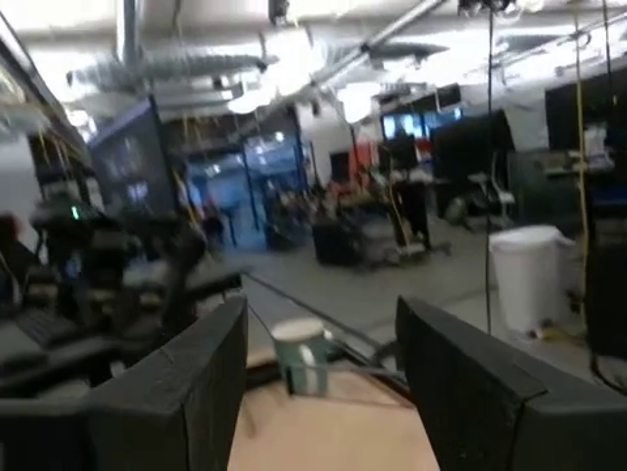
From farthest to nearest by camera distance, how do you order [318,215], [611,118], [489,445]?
[318,215], [611,118], [489,445]

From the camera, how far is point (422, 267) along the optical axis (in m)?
4.900

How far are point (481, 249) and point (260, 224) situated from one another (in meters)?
2.823

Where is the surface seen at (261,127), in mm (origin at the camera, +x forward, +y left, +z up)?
(5625, 698, 1437)

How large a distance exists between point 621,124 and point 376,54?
2.978 metres

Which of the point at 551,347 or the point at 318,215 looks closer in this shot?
the point at 551,347

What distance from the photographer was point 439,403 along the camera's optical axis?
0.275 ft

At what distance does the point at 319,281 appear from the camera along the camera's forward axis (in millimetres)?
4960

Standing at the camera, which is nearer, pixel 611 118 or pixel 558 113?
pixel 611 118

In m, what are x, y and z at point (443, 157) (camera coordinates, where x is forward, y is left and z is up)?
(5.060, -1.514, 0.910)

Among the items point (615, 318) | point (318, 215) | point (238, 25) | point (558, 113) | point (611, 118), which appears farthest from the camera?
point (318, 215)

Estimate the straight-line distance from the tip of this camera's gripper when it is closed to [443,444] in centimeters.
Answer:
4.0

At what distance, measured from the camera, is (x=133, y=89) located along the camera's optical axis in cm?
453.6

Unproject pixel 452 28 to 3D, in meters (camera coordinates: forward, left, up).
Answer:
(4.999, -1.606, 2.402)

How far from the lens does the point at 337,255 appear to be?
5384 millimetres

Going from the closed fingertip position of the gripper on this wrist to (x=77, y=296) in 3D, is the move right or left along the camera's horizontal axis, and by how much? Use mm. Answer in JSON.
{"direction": "left", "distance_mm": 310}

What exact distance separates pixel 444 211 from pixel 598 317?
341.9 cm

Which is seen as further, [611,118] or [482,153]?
[482,153]

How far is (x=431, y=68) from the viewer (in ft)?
17.458

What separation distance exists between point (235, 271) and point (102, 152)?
0.607m

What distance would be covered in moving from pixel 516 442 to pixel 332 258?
5.387 meters

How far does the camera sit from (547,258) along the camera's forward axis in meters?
2.724

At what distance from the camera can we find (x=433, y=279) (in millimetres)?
4434

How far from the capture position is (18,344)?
106.3 centimetres

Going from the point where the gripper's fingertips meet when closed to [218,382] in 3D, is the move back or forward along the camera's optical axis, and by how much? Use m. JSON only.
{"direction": "back", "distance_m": 0.037}

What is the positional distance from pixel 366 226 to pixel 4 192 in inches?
166.19

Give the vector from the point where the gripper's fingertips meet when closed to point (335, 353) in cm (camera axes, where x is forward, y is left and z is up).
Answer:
(76.9, -4.0, -22.6)
